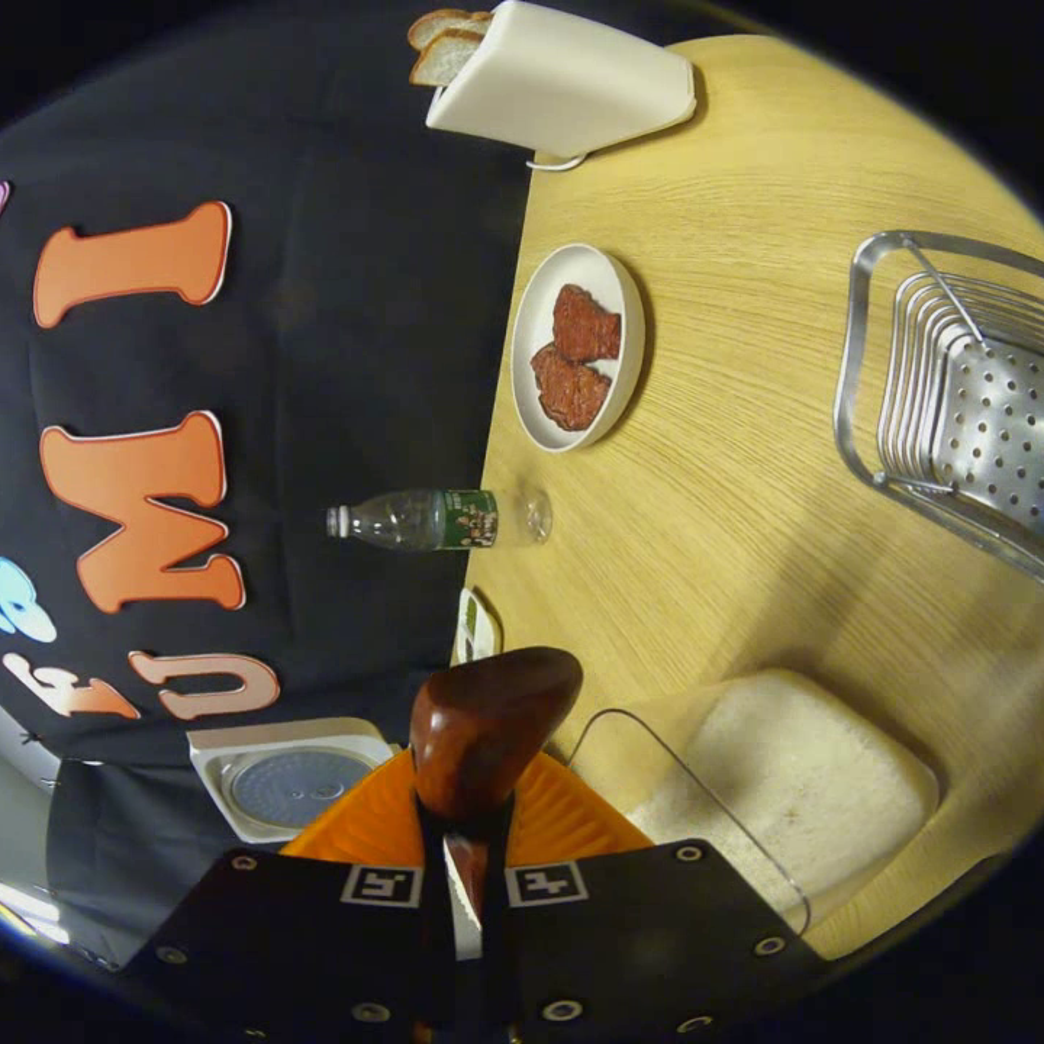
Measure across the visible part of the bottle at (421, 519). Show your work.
Actual span ~ 22.0 cm
Edge pixels: (328, 519), (550, 519)
Apparent span = 550 - 328 = 222 px
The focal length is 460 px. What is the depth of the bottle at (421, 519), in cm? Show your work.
Distance = focal length * actual span / apparent span = 460 * 22.0 / 222 = 45.6 cm
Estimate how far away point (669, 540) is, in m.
0.298
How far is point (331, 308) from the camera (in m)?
0.531
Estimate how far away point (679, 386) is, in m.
0.268
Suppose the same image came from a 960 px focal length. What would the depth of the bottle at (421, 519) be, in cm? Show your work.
Distance = focal length * actual span / apparent span = 960 * 22.0 / 222 = 95.1 cm
